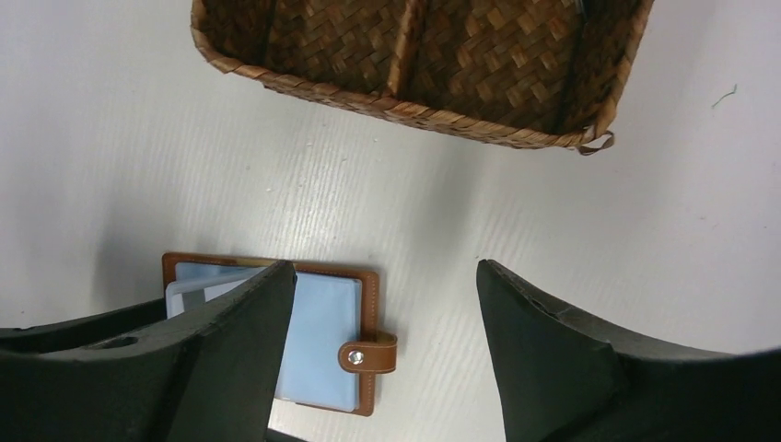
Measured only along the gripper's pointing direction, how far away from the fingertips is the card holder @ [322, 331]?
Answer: 3.2 cm.
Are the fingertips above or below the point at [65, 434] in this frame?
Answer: Above.
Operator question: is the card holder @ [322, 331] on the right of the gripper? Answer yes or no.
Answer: No.
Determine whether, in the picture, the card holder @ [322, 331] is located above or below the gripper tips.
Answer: Below.
